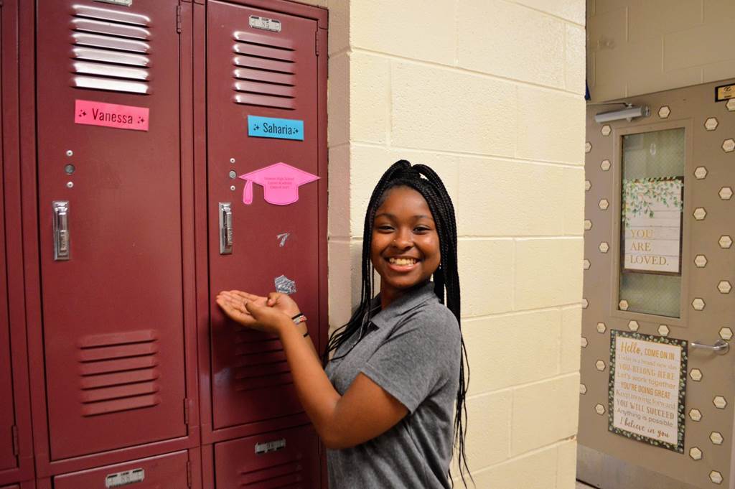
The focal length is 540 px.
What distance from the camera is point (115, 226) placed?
3.80ft

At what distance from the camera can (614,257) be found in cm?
281

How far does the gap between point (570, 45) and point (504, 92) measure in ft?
1.21

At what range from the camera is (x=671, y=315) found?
8.59 feet

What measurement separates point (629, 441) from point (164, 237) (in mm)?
2608

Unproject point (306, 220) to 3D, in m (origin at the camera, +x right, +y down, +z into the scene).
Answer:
(-0.16, -0.06, 1.38)

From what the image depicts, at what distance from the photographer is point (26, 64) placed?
107 centimetres

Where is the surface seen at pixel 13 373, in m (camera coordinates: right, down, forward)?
(-0.71, 0.26, 1.08)

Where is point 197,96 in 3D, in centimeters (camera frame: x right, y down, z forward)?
(-39, -34, 123)

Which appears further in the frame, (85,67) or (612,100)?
(612,100)

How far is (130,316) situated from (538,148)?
4.21 feet

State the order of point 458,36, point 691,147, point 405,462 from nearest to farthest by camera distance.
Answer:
1. point 405,462
2. point 458,36
3. point 691,147

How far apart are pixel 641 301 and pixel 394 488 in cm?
219

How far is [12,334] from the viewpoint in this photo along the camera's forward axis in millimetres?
1076

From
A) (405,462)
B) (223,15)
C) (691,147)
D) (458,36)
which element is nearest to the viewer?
(405,462)

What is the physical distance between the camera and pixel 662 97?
260cm

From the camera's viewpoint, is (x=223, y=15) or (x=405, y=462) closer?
(x=405, y=462)

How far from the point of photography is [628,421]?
2775 mm

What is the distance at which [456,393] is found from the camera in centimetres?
107

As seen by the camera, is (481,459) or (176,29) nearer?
(176,29)

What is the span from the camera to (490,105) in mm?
1597

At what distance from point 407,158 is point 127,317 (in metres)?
0.78

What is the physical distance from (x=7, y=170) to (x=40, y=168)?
6 cm
